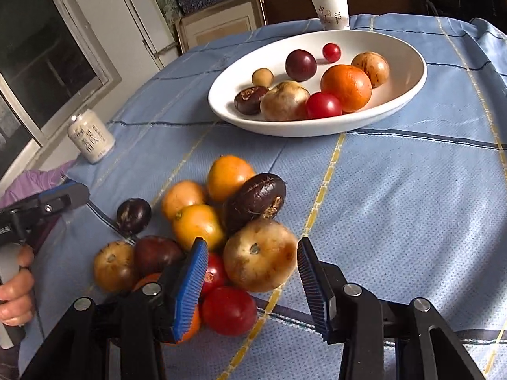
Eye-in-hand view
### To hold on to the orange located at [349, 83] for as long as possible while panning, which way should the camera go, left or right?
right

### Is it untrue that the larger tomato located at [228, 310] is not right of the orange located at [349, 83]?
no

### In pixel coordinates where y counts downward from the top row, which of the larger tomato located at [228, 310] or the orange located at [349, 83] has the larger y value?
the larger tomato

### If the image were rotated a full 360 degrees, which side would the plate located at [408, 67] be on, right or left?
right

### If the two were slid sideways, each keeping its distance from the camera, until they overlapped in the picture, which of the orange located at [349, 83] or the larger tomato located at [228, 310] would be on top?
the larger tomato

